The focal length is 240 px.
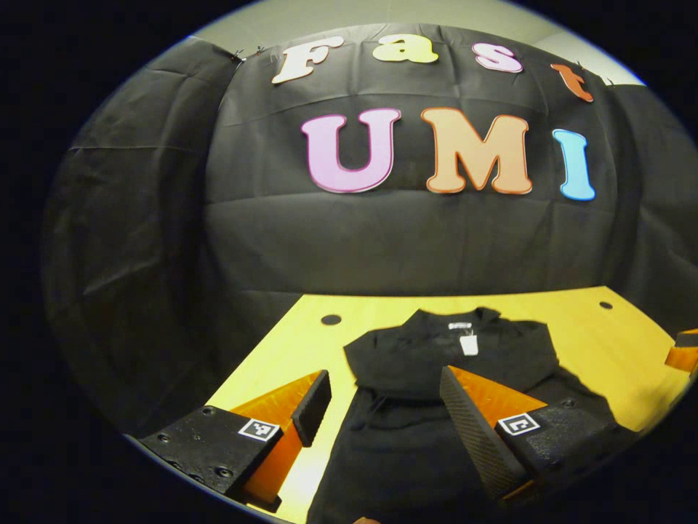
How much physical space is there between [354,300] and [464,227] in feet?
1.278

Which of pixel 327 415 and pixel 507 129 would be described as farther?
pixel 507 129

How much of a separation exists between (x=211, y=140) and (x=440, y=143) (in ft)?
2.790

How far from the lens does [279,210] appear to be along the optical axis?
698mm

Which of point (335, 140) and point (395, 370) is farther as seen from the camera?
point (335, 140)

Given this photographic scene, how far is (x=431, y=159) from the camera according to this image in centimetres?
54.5

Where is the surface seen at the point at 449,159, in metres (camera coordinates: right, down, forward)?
(0.265, -0.321, 0.528)

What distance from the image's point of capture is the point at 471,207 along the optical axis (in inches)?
21.76

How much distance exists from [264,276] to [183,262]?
305 mm

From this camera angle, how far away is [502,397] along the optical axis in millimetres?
74

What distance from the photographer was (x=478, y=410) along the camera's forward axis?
6.8 centimetres

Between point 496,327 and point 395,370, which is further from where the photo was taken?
point 496,327

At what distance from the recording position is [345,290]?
72.1 centimetres

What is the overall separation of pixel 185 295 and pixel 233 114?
789mm

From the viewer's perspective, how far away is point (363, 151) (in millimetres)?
598

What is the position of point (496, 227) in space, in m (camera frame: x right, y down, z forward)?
(0.412, -0.114, 0.549)

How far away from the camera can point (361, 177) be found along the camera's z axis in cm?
61.7

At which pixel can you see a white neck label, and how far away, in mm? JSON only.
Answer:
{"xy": [470, 343], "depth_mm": 365}
